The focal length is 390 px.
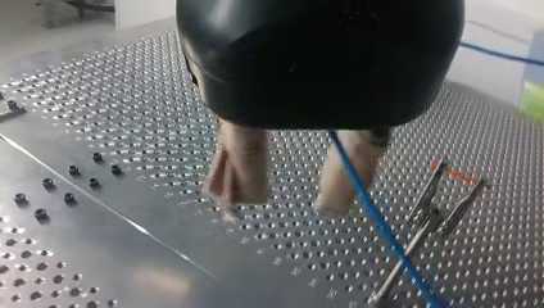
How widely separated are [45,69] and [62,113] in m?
0.117

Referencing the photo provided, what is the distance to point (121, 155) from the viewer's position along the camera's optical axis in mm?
457

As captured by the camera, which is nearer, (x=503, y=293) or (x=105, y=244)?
(x=105, y=244)

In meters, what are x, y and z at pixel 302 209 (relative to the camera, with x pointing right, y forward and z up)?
(0.029, 0.446, -0.050)

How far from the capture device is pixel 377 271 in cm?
40.2

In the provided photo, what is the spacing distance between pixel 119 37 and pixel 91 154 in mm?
326

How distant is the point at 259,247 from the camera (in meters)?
0.393

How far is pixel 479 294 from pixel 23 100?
58.1 centimetres

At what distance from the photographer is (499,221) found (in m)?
0.500

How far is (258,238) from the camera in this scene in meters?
0.402

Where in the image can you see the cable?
(377, 222)

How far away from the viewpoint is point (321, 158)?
53.1 centimetres

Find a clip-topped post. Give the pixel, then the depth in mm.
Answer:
(426, 214), 300 mm

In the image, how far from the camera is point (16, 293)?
310mm

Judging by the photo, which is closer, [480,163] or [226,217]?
[226,217]

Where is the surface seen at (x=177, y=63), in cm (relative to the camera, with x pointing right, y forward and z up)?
(-16.7, 66.0, 17.3)

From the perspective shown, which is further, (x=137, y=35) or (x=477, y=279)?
(x=137, y=35)

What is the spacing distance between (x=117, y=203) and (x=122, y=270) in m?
0.083

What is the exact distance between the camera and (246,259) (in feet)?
1.240
